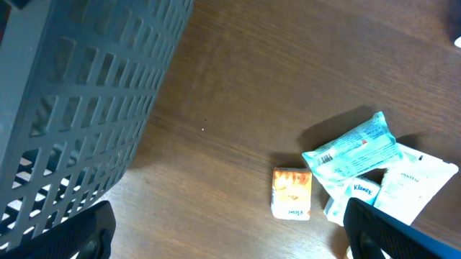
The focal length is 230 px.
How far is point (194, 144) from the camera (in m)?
0.379
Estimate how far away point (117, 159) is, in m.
0.314
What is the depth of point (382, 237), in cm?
7.1
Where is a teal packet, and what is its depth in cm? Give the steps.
Position in the image: (359, 153)
Endpoints: (316, 176), (392, 135)
Size in pixels = √((392 − 316)² + (176 − 135)²) = 86 px
True size ≈ 11.4 cm
Distance = focal length × true size / size in pixels = 230 × 11.4 / 86 = 30.5 cm
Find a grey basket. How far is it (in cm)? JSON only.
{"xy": [87, 50], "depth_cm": 16.7}
